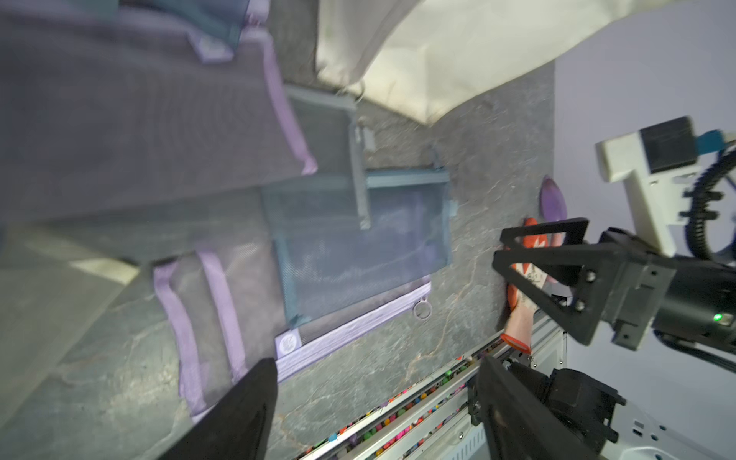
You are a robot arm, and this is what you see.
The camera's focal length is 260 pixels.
What's the depth of the spot at pixel (201,438) in this frame? In mm, please. No need to be exact. Return JSON. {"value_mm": 61}
From the spot at pixel (110,48), how far is the spot at pixel (237,311)? In mm, please. No need to be exact. Return JSON. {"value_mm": 173}
I need to know which of the spot at pixel (346,22) and the spot at pixel (599,265) is farther from the camera. Return JSON. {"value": "spot at pixel (346,22)"}
Along the viewing direction, how far away is the spot at pixel (228,187)? In mm, please. No need to be exact. Return JSON. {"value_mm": 194}
What's the depth of the spot at pixel (237,311) in this frame? In mm, please. No need to be exact. Return JSON. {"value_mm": 202}
Depth reading at the spot at pixel (110,48)? In mm, please. No need to be exact. Return JSON. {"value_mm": 150}
Tell me the distance from the camera to the spot at pixel (231,235). In mm, please. No need to be exact. Return JSON. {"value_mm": 197}
